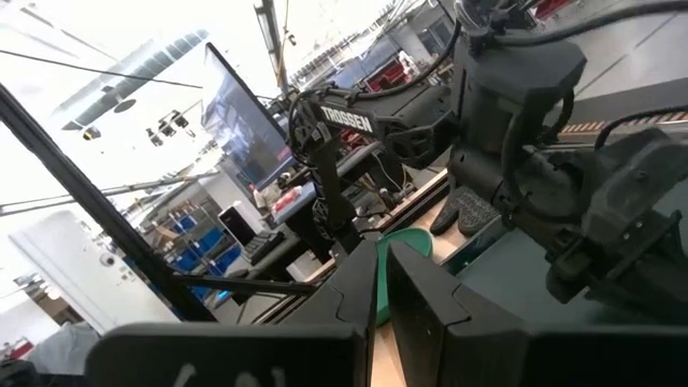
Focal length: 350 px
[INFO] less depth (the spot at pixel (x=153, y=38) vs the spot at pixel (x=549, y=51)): The spot at pixel (x=549, y=51)
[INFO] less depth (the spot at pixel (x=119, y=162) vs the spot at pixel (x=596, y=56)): The spot at pixel (x=596, y=56)
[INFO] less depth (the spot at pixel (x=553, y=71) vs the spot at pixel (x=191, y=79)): The spot at pixel (x=553, y=71)
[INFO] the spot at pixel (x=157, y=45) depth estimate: 3.39 m
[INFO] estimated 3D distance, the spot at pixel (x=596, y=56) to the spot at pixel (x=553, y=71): 3.63 m
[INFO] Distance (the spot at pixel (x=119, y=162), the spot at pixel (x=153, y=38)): 1.32 m
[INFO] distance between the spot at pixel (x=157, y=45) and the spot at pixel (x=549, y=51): 3.98 m
